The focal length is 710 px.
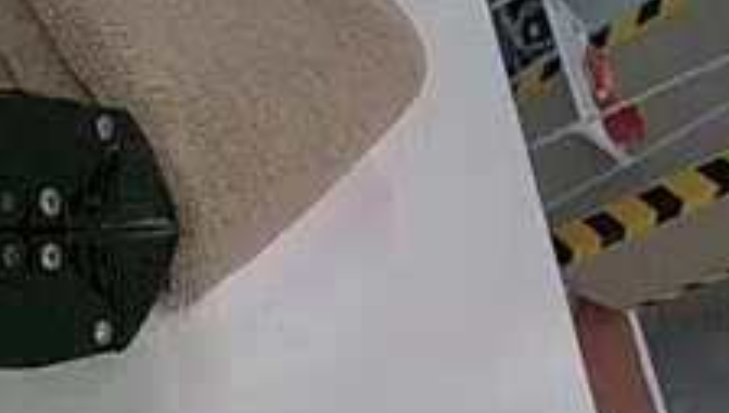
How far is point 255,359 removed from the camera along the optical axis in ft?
0.851

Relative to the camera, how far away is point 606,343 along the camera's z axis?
8.913ft

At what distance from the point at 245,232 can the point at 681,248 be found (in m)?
2.343

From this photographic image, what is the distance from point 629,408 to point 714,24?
1.429m

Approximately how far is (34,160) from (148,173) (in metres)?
0.040

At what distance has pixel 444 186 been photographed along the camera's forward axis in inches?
16.17

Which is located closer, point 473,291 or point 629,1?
point 473,291

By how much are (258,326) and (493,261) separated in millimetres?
187

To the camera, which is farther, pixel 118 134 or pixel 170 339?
pixel 170 339

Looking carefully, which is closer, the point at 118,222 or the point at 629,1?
the point at 118,222

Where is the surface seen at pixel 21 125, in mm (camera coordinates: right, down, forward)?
(-78, -18, 165)

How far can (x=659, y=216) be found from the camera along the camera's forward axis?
6.759ft

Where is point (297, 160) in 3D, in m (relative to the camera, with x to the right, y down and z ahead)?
(-0.024, -0.017, 0.264)

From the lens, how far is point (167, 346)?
0.236 metres

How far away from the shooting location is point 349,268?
12.56 inches

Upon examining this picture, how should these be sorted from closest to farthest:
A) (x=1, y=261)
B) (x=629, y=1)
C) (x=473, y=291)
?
(x=1, y=261), (x=473, y=291), (x=629, y=1)

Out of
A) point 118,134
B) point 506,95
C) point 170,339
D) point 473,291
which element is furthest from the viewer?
point 506,95

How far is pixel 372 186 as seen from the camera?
35.9 centimetres

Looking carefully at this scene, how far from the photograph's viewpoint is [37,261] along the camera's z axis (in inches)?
6.51

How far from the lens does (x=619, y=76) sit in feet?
7.402

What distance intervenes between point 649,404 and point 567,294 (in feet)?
2.380

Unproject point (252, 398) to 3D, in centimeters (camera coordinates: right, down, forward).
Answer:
(-3.9, 6.8, 25.0)

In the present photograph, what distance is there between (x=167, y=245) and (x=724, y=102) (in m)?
2.085
